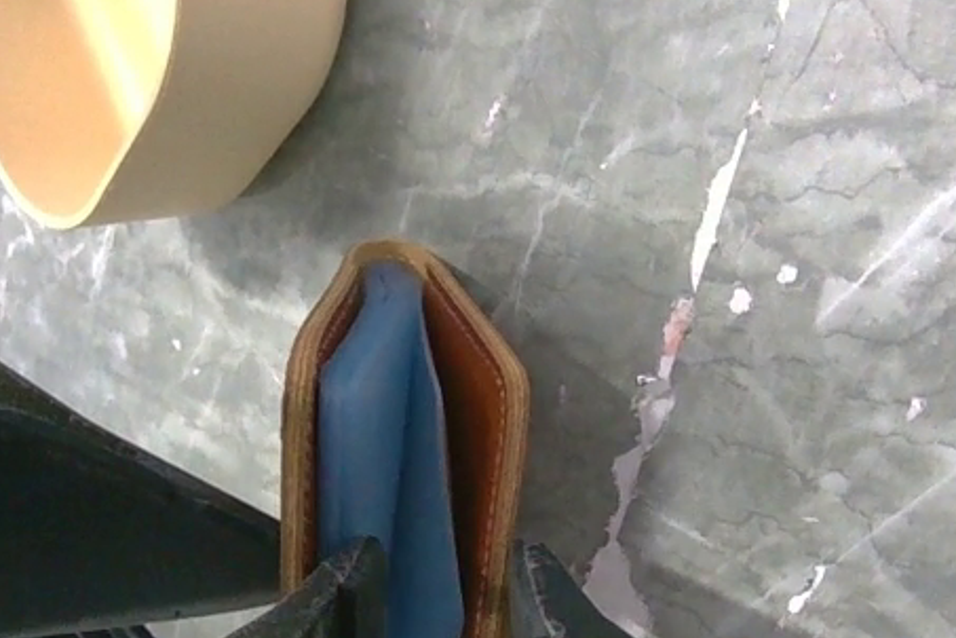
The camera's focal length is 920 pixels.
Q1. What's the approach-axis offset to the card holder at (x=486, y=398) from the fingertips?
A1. About 23mm along the axis.

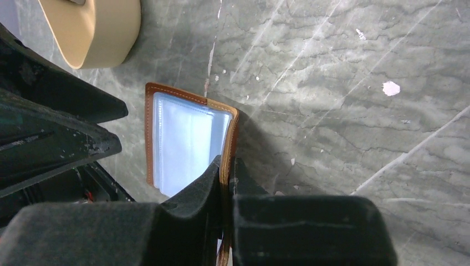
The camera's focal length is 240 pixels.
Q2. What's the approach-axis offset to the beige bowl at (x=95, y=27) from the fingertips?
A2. About 99mm along the axis.

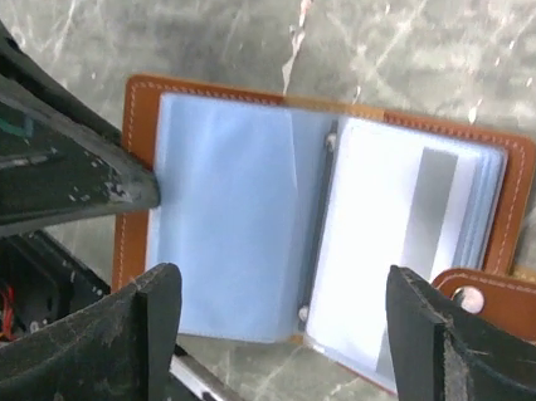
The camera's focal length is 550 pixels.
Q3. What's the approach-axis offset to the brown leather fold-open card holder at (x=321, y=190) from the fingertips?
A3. About 61mm along the axis.

